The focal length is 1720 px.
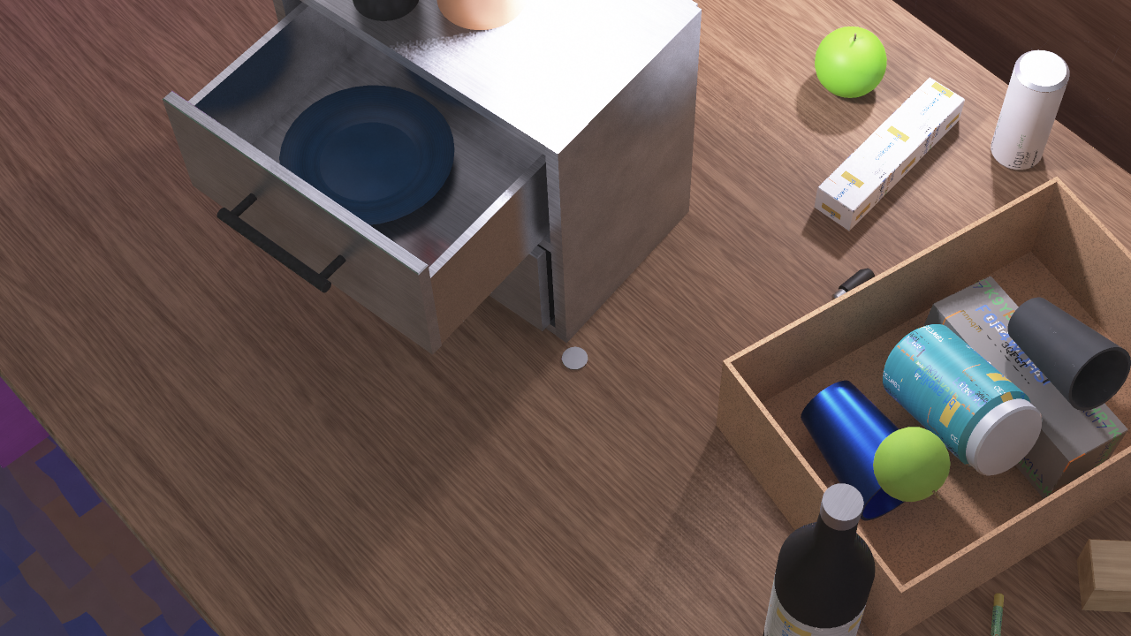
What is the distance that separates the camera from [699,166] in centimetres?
178.8

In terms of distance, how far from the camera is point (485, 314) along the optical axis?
169.8 centimetres

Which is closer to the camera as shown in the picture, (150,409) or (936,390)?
(936,390)

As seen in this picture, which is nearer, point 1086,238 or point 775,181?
point 1086,238

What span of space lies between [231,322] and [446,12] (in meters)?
0.41

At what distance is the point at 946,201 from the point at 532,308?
45.0 cm

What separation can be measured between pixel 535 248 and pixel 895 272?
33.1 cm

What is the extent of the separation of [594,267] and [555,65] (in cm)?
23.2

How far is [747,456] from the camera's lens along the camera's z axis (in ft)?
5.21

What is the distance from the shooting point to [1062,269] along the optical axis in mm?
1682

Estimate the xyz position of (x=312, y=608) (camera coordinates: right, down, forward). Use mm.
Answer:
(-227, 260, 1540)

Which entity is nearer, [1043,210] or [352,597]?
[352,597]

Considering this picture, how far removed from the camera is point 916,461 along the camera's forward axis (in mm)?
1440

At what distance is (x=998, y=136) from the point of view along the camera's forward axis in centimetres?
175.3

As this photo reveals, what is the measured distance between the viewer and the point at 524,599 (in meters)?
1.54

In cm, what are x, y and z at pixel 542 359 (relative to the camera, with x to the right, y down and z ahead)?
(-2.3, 4.0, 167.0)

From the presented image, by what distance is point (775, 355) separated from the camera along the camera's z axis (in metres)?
1.57

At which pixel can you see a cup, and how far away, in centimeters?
(1069, 353), 149.0 centimeters

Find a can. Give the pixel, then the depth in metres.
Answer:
(1029,109), 1.688 metres
